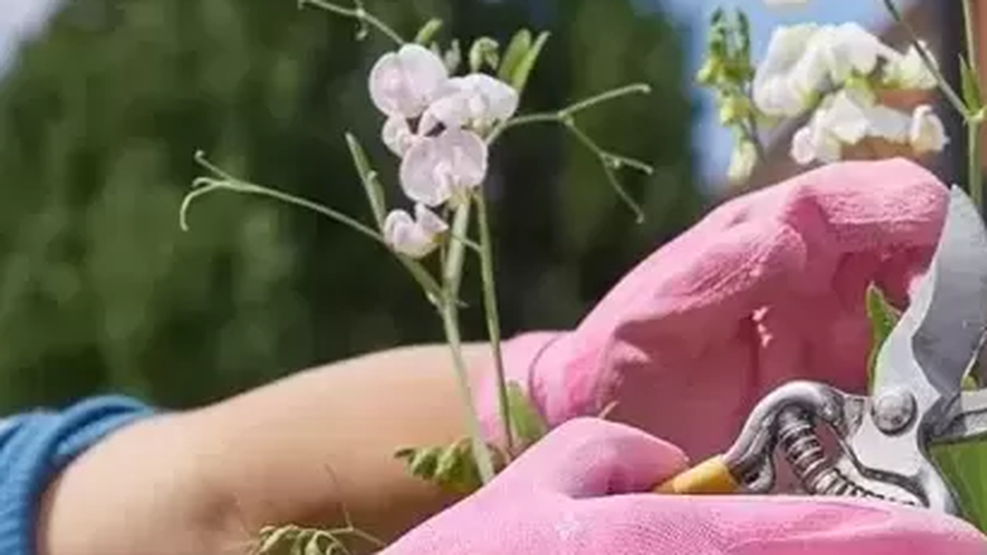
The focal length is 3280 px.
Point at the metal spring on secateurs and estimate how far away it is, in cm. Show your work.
Position in the image: (812, 457)
Edges: (784, 412), (839, 493)
Size in pixels = √((839 - 784)² + (493 - 412)²) = 98 px
Real size ≈ 2.4 cm
Depth = focal length × real size / size in pixels = 3280 × 2.4 / 98 = 80.3 cm
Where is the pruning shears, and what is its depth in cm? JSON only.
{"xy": [899, 426], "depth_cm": 77.7}
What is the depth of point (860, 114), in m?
0.974
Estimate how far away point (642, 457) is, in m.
0.838
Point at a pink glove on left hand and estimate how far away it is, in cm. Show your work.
Position in the image: (743, 308)
Edges: (488, 419), (944, 198)
Size in pixels = √((944 - 488)² + (419 - 198)²) = 507 px
Real size ≈ 15.8 cm
Depth = focal length × real size / size in pixels = 3280 × 15.8 / 507 = 102.2 cm
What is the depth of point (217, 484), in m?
1.182
